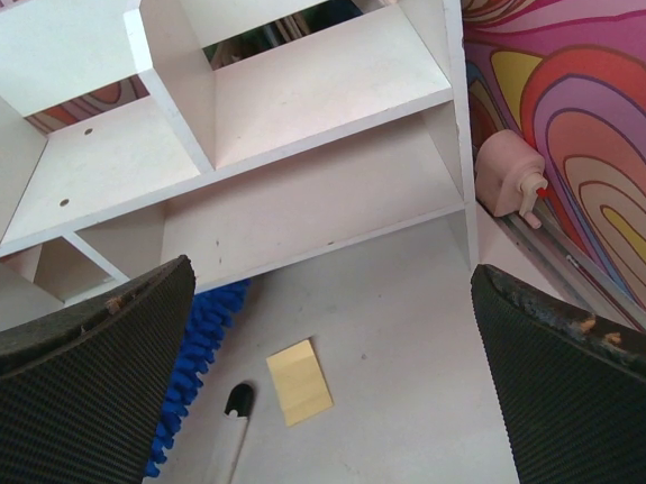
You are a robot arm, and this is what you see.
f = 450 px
length (the yellow note at (305, 396)) (millimeters): 75
dist the pink bottle at (511, 181) to the yellow note at (305, 396) (millimeters): 321
width across the yellow note at (305, 396) (millimeters): 52
camera-to-yellow note at (305, 396) distance (millimeters): 457
